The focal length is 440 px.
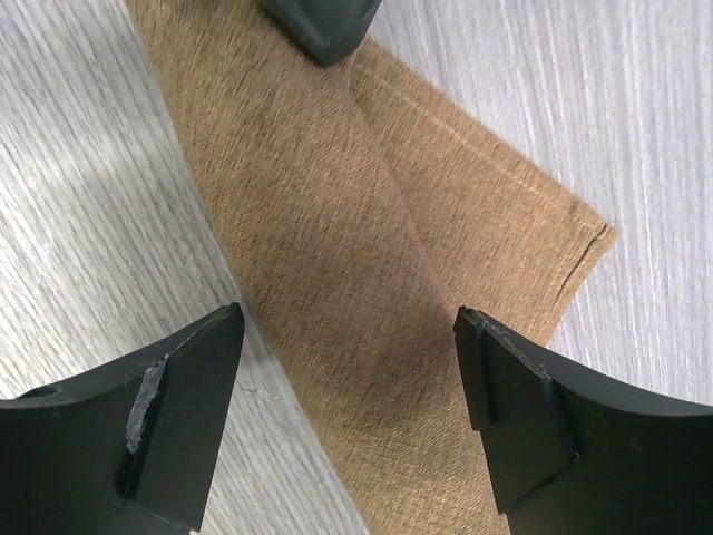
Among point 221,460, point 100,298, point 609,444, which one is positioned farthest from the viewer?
point 221,460

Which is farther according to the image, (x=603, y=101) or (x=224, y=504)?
(x=603, y=101)

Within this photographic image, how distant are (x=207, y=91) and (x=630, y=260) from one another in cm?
21.9

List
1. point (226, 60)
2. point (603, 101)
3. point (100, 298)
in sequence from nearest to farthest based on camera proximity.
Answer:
1. point (226, 60)
2. point (100, 298)
3. point (603, 101)

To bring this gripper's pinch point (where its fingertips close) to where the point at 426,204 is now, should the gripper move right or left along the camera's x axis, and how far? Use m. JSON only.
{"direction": "right", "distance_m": 0.030}

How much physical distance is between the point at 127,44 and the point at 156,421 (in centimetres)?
10.8

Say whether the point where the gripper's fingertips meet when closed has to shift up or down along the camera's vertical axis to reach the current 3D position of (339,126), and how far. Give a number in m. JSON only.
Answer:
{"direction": "up", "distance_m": 0.062}

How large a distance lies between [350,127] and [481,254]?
0.087 meters

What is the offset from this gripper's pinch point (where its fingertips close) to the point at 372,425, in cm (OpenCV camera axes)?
(0.8, 4.0, 1.0)

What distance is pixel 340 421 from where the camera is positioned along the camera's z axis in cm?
16.0

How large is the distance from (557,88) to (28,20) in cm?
18.8

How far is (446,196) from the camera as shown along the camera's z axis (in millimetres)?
178

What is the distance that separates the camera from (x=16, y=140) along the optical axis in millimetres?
122

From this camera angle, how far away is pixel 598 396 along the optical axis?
0.075 metres

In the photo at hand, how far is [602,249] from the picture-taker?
218mm

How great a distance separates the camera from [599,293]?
8.89 inches

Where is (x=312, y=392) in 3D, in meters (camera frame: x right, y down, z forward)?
(-0.016, 0.045, 0.157)

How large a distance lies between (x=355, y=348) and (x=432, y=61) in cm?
10.9

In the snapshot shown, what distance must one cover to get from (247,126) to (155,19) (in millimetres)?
37

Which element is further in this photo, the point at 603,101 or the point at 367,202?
the point at 603,101

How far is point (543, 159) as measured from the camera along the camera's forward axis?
19.2 centimetres

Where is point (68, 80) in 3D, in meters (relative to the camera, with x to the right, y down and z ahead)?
(-0.083, -0.053, 0.124)

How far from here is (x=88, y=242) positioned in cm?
13.5

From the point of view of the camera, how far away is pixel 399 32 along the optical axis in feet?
0.509

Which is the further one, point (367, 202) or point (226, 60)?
point (367, 202)

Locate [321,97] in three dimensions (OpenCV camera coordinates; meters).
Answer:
(-0.011, -0.051, 0.131)

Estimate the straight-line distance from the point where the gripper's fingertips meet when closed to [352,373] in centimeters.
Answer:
2.0
